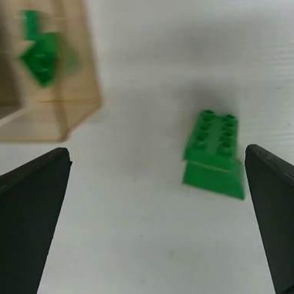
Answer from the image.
Q: Say the depth of the amber container at (77, 41).
A) 24.6 cm
B) 46.4 cm
A: A
Q: Looking at the green lego at (214, 153), how wide is it?
A) 3.2 cm
B) 0.8 cm
C) 1.3 cm
D) 2.0 cm
A: A
Q: How much length does the green lego at (214, 153) have?
A) 0.5 cm
B) 2.6 cm
C) 1.2 cm
D) 5.8 cm
A: D
Q: depth from camera for the green lego at (214, 153)
A) 8.5 cm
B) 1.8 cm
C) 18.3 cm
D) 4.0 cm
A: C
